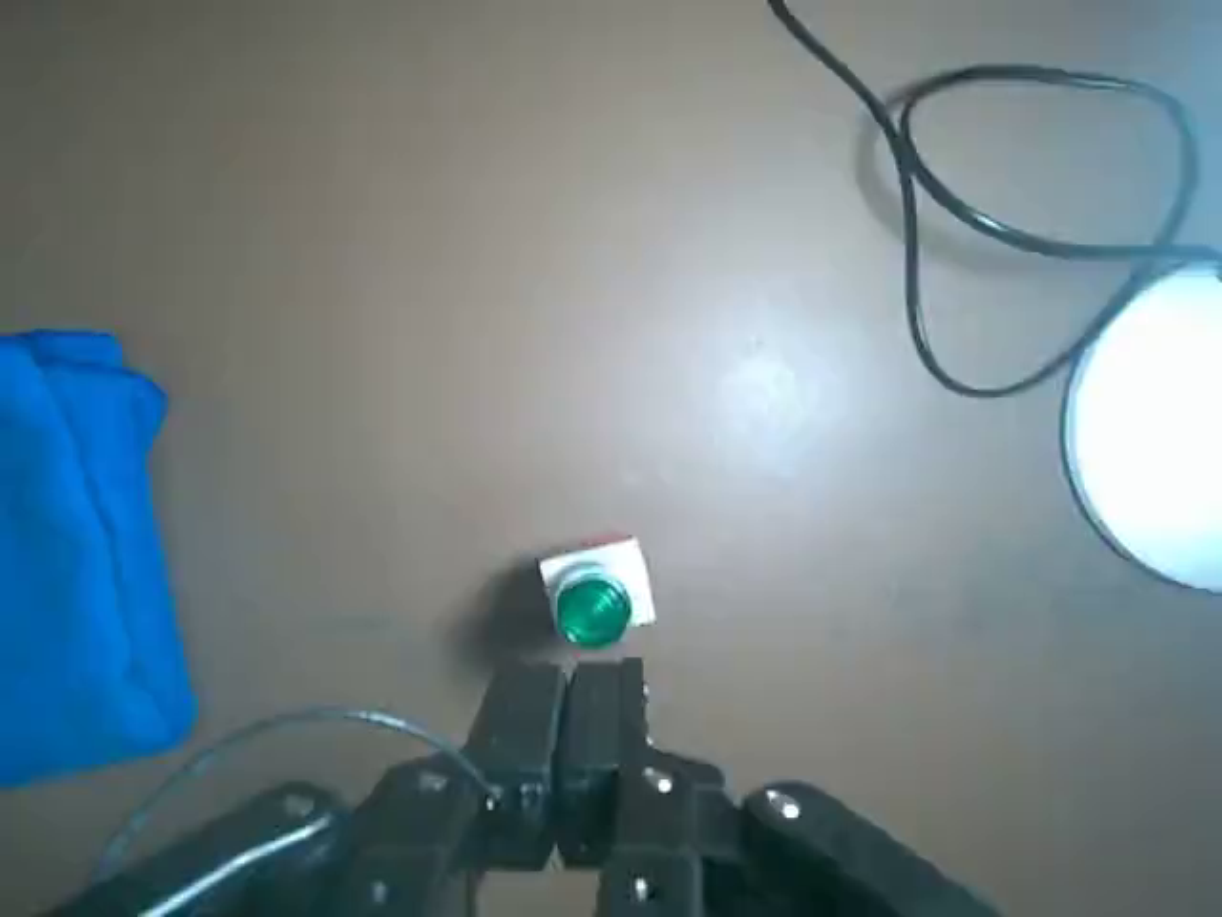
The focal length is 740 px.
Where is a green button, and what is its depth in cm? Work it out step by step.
Position in the image: (592, 606)
Opposite edges: (556, 611), (629, 611)
Size in pixels = 629 − 556 = 73 px
True size ≈ 2.3 cm
Distance from the camera = focal length × true size ÷ size in pixels = 740 × 2.3 ÷ 73 = 23.3 cm
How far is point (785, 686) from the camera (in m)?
0.32
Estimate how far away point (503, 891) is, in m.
0.32
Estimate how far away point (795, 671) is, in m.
0.32
